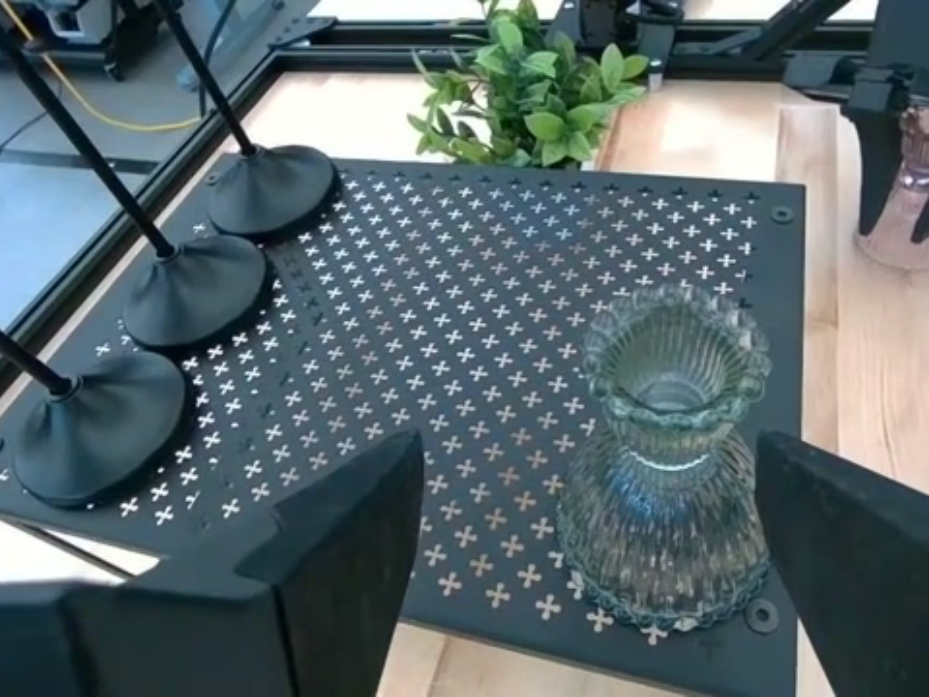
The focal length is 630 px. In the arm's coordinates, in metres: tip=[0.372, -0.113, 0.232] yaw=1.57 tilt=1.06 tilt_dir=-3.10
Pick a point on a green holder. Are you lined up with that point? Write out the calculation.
Green holder: at (664, 455)
Going straight down, the gripper lands at: (600, 637)
Gap right in the image: about 0.017 m
Gap up in the image: about 0.019 m
Image right, in the arm's axes = (cos(yaw), sin(yaw)) = (cos(1.57), sin(1.57)) = (0.001, 1.000)
Image up, in the arm's axes = (-sin(yaw), cos(yaw)) = (-1.000, 0.001)
Move = gap right * image right + gap up * image up = 0.017 * (0.001, 1.000) + 0.019 * (-1.000, 0.001) = (-0.019, 0.017) m
New position = tip + move = (0.372, -0.113) + (-0.019, 0.017) = (0.353, -0.096) m
Distance to move = sqrt((-0.019)^2 + 0.017^2) = 0.025 m
Lined up (within 0.02 m)? 0.025 >= 0.02, so no
